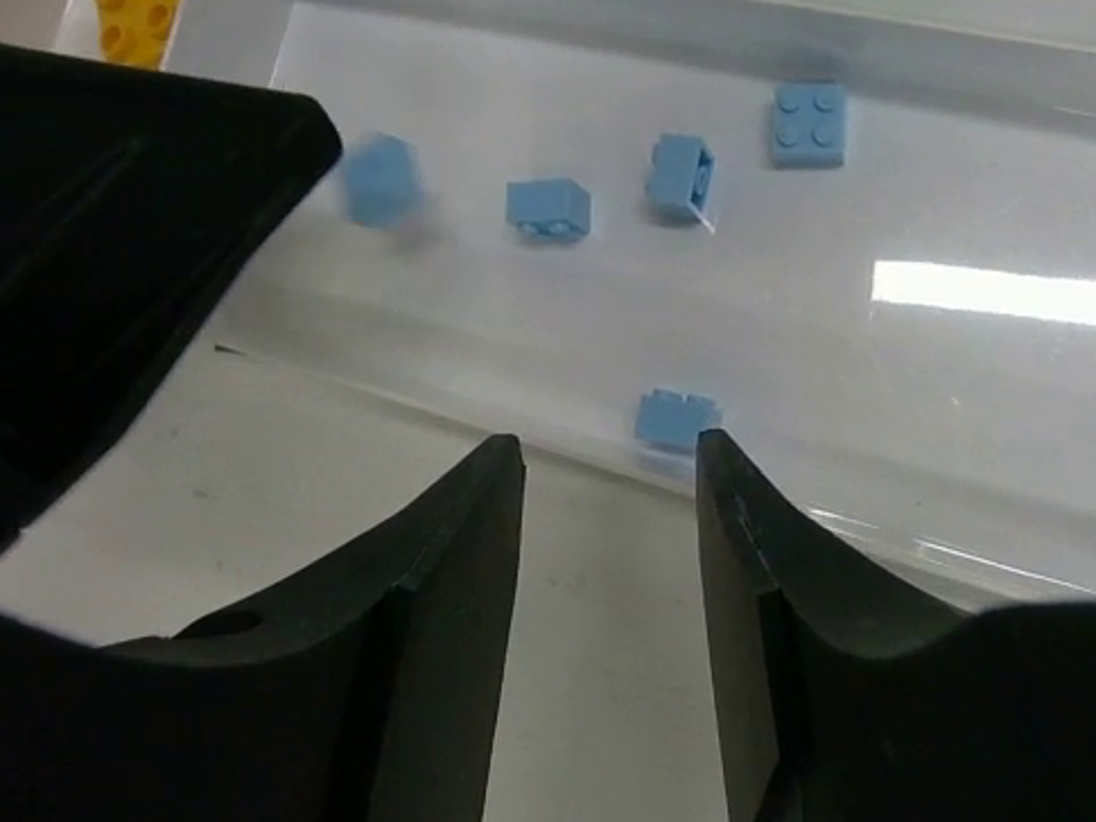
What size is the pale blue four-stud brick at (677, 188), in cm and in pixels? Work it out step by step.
Real span: about 2.0 cm
Endpoints: (671, 220), (688, 136)
Span in pixels = sqrt((688 - 671)^2 + (220 - 136)^2) = 86 px
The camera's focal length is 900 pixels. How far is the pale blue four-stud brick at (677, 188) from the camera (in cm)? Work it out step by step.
Depth = focal length * real span / span in pixels = 900 * 2.0 / 86 = 20.9 cm
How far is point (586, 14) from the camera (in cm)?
21.8
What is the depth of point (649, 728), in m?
0.21
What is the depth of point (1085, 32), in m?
0.20
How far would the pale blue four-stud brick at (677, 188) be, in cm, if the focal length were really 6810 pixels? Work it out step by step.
Depth = focal length * real span / span in pixels = 6810 * 2.0 / 86 = 158.4 cm
